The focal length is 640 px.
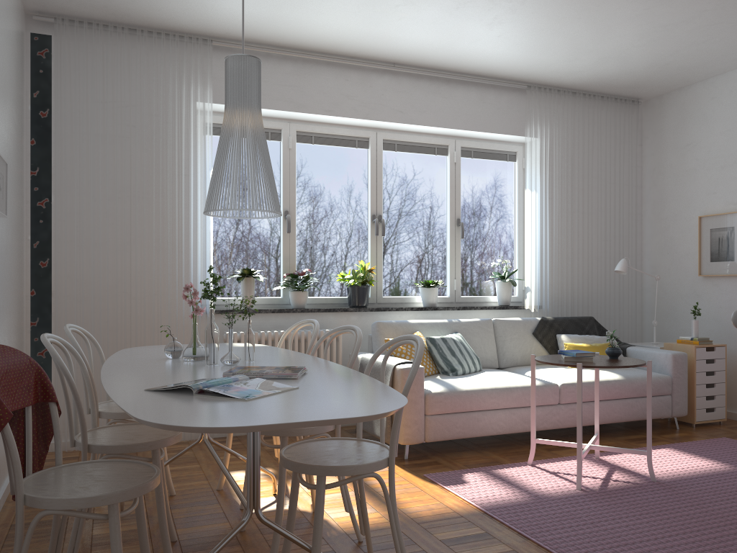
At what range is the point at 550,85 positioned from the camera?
18.7 feet

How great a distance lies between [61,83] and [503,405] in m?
3.63

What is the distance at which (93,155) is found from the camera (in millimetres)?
4297

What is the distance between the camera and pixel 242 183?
229 centimetres

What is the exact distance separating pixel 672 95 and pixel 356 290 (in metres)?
3.50

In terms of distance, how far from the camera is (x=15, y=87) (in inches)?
148

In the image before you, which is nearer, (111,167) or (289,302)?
(111,167)

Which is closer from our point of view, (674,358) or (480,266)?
(674,358)

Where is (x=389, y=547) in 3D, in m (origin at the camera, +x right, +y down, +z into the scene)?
(0.09, 1.10, 2.69)

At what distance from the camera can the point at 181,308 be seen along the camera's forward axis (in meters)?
4.53

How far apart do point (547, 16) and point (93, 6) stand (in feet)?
9.74

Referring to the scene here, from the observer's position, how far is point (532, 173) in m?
5.63

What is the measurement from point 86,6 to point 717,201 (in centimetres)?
510

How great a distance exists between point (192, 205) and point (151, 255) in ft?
1.48

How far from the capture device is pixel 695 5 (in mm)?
4095

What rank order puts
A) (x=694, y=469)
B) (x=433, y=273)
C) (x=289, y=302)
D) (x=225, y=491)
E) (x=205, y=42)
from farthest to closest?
(x=433, y=273) > (x=289, y=302) > (x=205, y=42) > (x=694, y=469) > (x=225, y=491)

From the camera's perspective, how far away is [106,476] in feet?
6.49

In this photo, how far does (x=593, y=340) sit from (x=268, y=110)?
3184 mm

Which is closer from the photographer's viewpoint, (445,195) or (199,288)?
(199,288)

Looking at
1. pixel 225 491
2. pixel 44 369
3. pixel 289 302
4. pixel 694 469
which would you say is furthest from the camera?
pixel 289 302

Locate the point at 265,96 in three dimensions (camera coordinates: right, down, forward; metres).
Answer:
(-0.78, -1.44, 4.82)

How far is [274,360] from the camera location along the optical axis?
2840mm

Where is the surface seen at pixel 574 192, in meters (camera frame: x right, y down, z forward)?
(1.89, -0.87, 5.84)
